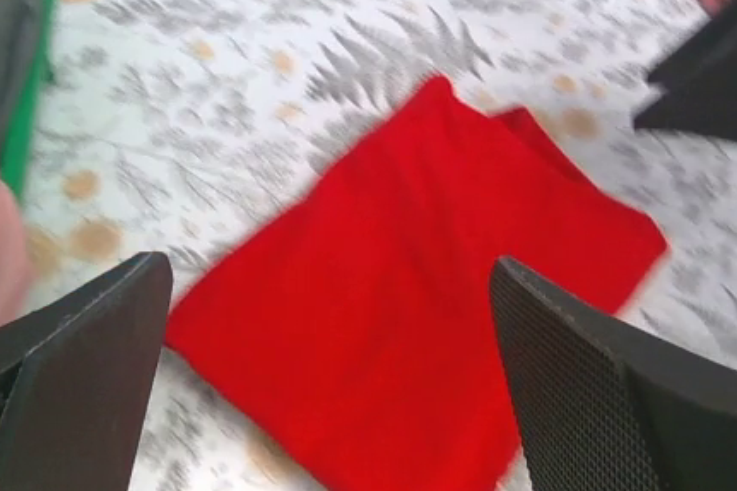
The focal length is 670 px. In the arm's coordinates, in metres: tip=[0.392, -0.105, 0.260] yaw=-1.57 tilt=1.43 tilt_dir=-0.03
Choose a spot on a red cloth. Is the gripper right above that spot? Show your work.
Red cloth: at (346, 329)
Going straight down, the gripper lands at: (234, 457)
Gap right in the picture ≈ 0.054 m
Gap up in the picture ≈ 0.065 m
Picture right, in the arm's axes = (cos(yaw), sin(yaw)) = (cos(-1.57), sin(-1.57)) = (0.001, -1.000)
Picture up, in the arm's axes = (-sin(yaw), cos(yaw)) = (1.000, 0.001)
Move = gap right × picture right + gap up × picture up = 0.054 × (0.001, -1.000) + 0.065 × (1.000, 0.001) = (0.065, -0.054) m
Goal = tip + move = (0.392, -0.105) + (0.065, -0.054) = (0.457, -0.159) m
Length of the move = √(0.065² + (-0.054)²) = 0.085 m
Lined up (within 0.02 m)? 0.085 ≥ 0.02, so no
